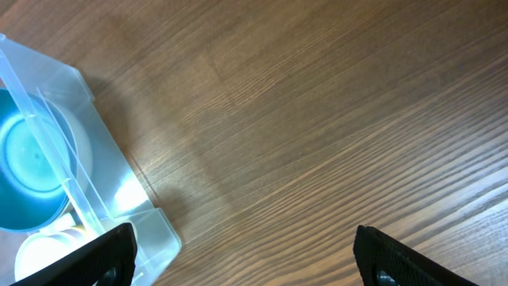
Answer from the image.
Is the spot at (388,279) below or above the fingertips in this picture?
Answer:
below
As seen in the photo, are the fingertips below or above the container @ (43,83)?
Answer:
below
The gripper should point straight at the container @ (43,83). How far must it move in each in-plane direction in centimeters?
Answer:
26.4 centimetres left and 0.5 centimetres up
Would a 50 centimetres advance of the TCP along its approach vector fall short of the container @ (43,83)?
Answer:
nope
